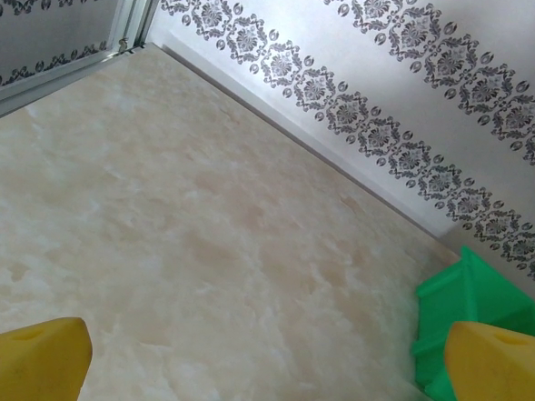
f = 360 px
- What lateral offset separates the green container at (x=467, y=291) from the gripper's fingertips?
A: right 0.211 metres
B: left 0.211 metres
- A
- how far forward must the claw go to be level with the green container at (x=467, y=291)
A: 0.229 metres
B: 0.421 metres
- A
